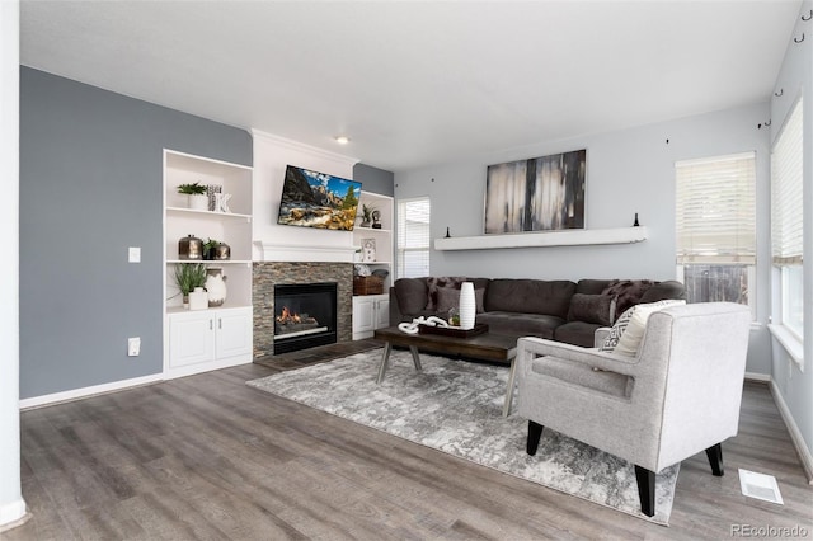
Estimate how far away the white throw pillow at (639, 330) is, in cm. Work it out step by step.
Edges: (666, 300), (614, 353)
Physical size ≈ 36.2 cm
Size in pixels = √((666 − 614)² + (353 − 300)²) = 74 px
Focal length ≈ 410 px
Depth = focal length × physical size ÷ size in pixels = 410 × 36.2 ÷ 74 = 200.6 cm
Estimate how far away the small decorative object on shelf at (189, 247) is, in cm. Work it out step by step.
Edges: (178, 247), (203, 247)
Physical size ≈ 26.2 cm
Size in pixels = 203 − 178 = 25 px
Depth = focal length × physical size ÷ size in pixels = 410 × 26.2 ÷ 25 = 429.7 cm
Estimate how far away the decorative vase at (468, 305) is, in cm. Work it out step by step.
Edges: (467, 281), (467, 330)
Physical size ≈ 40.3 cm
Size in pixels = 330 − 281 = 49 px
Depth = focal length × physical size ÷ size in pixels = 410 × 40.3 ÷ 49 = 337.2 cm
